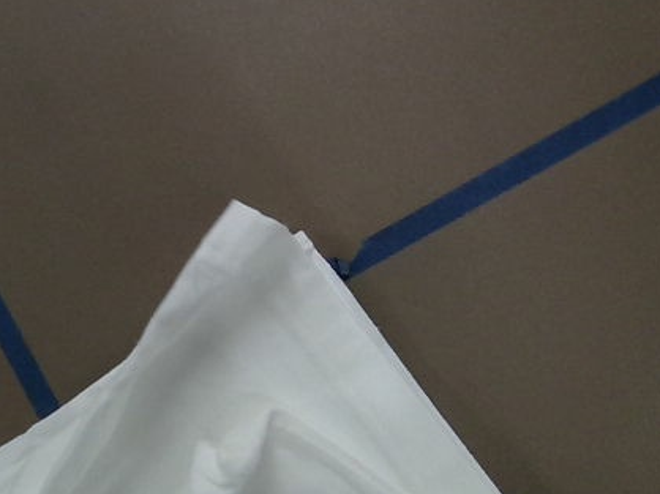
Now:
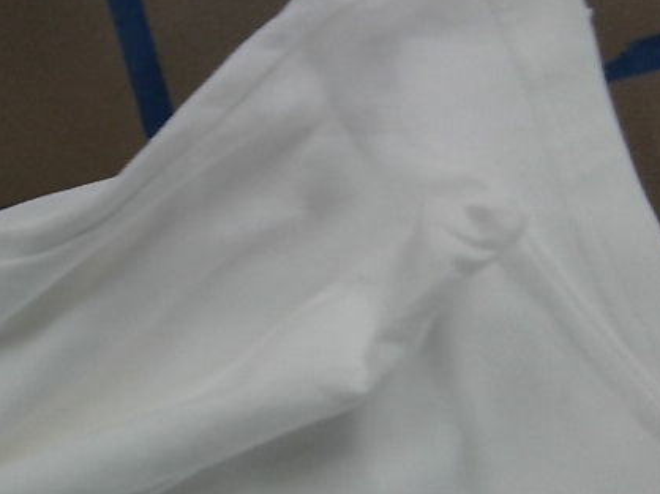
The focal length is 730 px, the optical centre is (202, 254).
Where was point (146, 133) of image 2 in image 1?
[26, 402]
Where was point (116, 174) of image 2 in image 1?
[13, 437]
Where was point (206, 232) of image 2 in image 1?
[82, 471]
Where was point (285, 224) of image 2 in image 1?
[137, 451]
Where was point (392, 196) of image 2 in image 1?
[206, 413]
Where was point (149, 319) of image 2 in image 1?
out of view
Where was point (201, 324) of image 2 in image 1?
out of view
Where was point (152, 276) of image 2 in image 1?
out of view
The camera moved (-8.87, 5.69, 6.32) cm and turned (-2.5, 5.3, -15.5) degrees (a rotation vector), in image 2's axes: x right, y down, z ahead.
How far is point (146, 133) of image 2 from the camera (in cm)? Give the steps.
In image 1: (26, 402)
Lens distortion: small
Without the rotation = (26, 402) rotated by (2.5, -5.3, 15.5) degrees = (-75, 311)
Parallax in x = -75 - 146 = -221 px
Pixels from centre = -75 - 202 = -277 px
Depth = (focal length * move right - pixels from centre * move ahead) / parallax = (730 * (-8.87) - (-277) * 6.32) / (-221) = (-6475.1 - (-1750.64)) / (-221) = -4724.46 / (-221) = 21.4 cm
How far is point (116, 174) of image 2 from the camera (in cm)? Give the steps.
In image 1: (13, 437)
Lens distortion: small
Without the rotation = (13, 437) rotated by (2.5, -5.3, 15.5) degrees = (-98, 342)
Parallax in x = -98 - 116 = -214 px
Pixels from centre = -98 - 202 = -300 px
Depth = (focal length * move right - pixels from centre * move ahead) / parallax = (730 * (-8.87) - (-300) * 6.32) / (-214) = (-6475.1 - (-1896)) / (-214) = -4579.1 / (-214) = 21.4 cm
